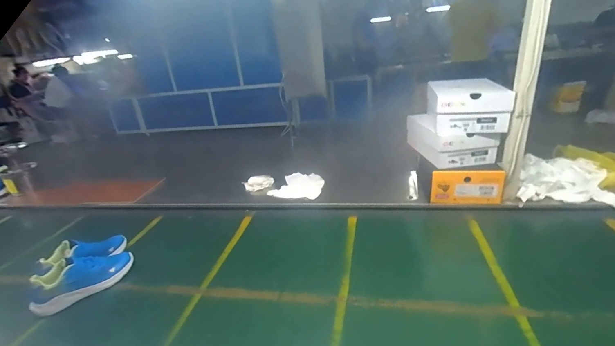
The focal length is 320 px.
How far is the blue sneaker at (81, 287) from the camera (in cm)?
81.9
